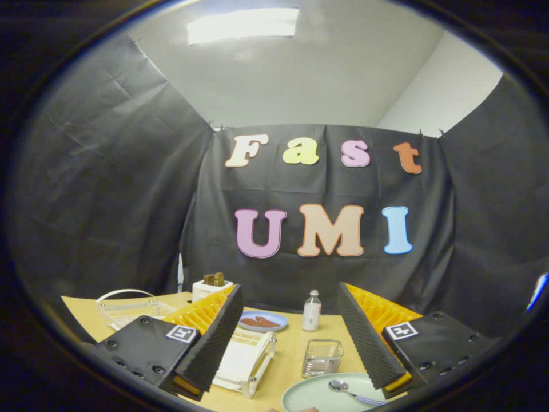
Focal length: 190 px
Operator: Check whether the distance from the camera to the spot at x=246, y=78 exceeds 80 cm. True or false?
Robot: true
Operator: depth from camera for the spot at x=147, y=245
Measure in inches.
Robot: 32.1 in
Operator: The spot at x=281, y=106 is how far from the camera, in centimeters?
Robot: 208.8 cm
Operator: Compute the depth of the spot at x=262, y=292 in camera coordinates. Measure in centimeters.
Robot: 98.3 cm
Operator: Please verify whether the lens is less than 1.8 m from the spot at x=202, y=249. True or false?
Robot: true
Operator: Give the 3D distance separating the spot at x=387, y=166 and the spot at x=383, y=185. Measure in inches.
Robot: 7.7 in
